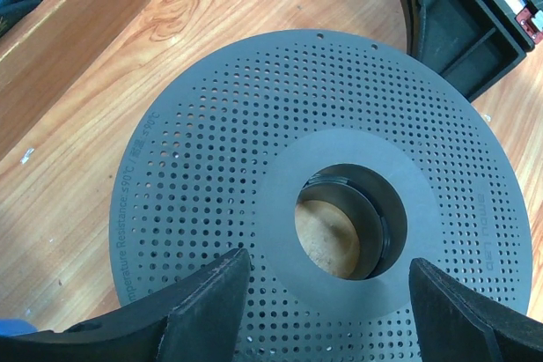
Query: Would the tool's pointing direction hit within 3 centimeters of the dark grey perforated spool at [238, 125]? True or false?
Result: False.
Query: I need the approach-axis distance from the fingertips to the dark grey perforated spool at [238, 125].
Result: The dark grey perforated spool at [238, 125]: 5.4 centimeters.
